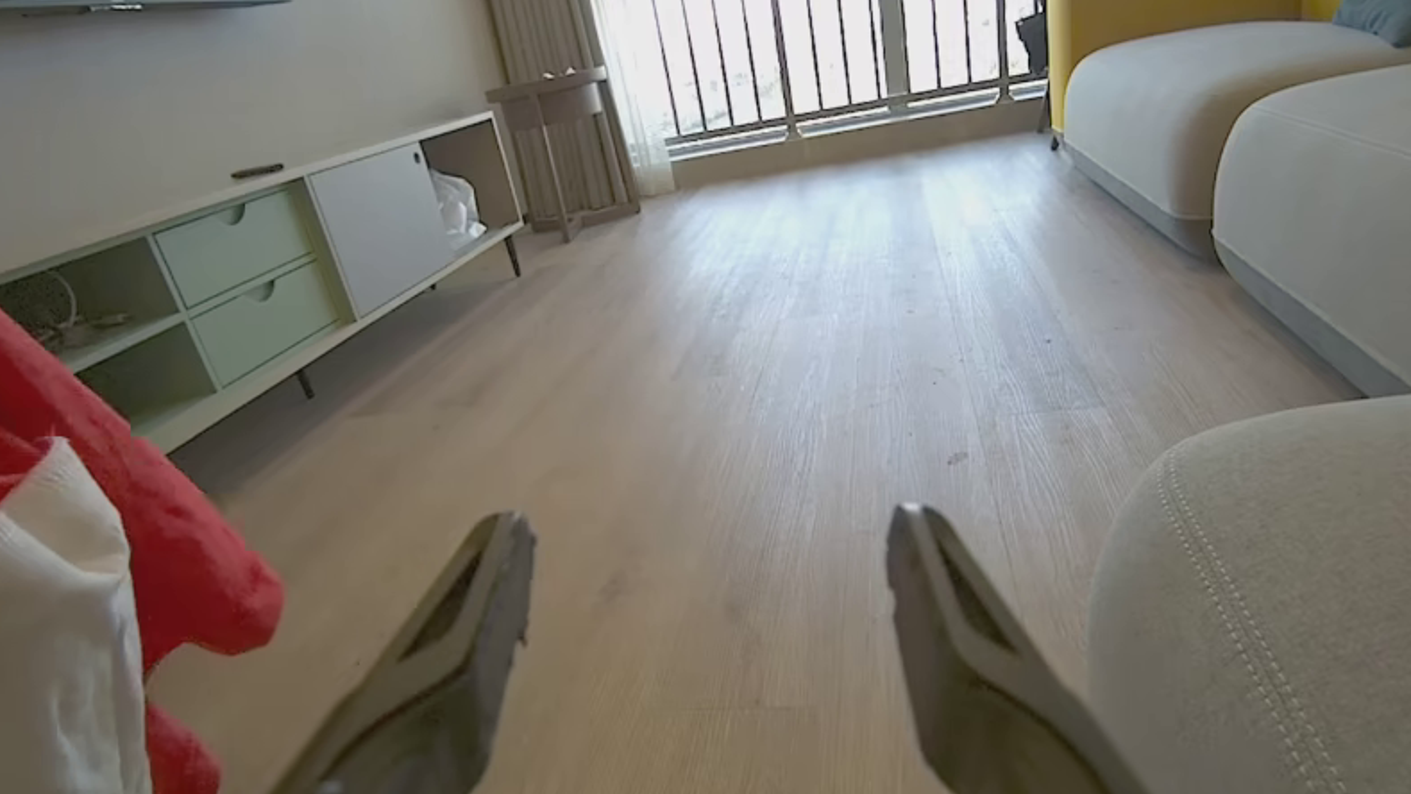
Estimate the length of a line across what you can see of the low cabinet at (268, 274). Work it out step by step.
Physical size ≈ 37.0 cm
Edges: (234, 188), (305, 368)
Size in the image = √((305 - 234)² + (368 - 188)²) = 193 px
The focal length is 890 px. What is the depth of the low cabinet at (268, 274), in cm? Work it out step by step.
Distance from the camera = focal length × physical size / size in the image = 890 × 37.0 / 193 = 170.6 cm
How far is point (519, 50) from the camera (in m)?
3.53
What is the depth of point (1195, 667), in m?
0.39
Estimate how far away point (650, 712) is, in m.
0.88
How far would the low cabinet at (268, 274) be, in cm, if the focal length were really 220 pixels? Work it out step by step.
Distance from the camera = focal length × physical size / size in the image = 220 × 37.0 / 193 = 42.2 cm
